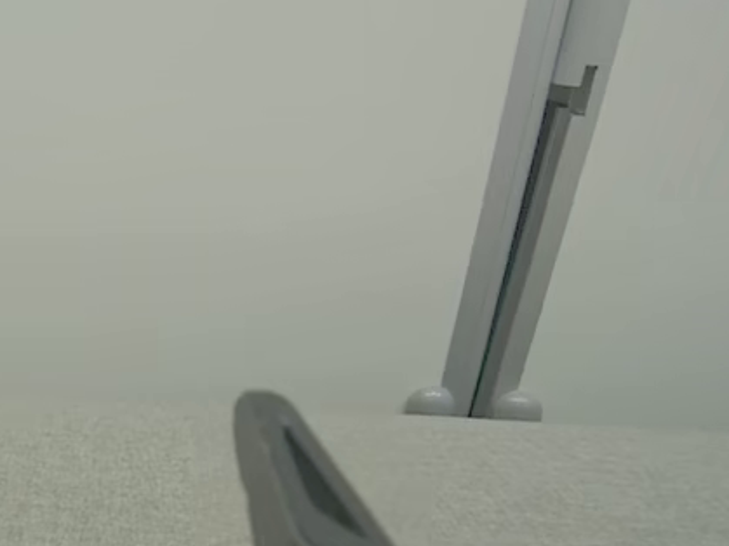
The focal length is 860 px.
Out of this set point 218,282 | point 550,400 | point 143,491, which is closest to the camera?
point 143,491

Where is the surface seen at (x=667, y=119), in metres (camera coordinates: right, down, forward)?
(0.213, -0.111, 0.732)

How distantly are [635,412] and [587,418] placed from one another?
0.04 metres

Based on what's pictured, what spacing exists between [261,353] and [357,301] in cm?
9.0

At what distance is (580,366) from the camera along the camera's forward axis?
0.80 meters

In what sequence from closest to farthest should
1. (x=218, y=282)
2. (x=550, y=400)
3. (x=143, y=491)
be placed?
(x=143, y=491) < (x=218, y=282) < (x=550, y=400)

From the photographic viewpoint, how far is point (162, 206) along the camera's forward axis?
2.219 feet

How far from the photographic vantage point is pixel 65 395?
71.7 centimetres

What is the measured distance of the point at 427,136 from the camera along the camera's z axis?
0.70 m

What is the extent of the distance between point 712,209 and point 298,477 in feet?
2.39

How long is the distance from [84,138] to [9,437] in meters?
0.34

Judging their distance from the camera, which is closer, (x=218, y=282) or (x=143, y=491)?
(x=143, y=491)

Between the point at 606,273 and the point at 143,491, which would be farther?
the point at 606,273

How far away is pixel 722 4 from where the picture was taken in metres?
0.71

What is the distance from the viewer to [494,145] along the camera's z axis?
0.71 m

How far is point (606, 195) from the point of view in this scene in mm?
745

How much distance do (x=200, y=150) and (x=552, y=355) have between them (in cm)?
34.4

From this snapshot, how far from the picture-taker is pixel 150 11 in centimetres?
62.5

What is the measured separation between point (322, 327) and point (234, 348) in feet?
0.25

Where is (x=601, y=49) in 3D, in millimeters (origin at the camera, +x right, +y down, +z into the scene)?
(161, -158, 705)

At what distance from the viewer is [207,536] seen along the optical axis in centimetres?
31.2

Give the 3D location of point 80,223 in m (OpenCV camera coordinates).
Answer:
(-0.224, -0.043, 0.668)
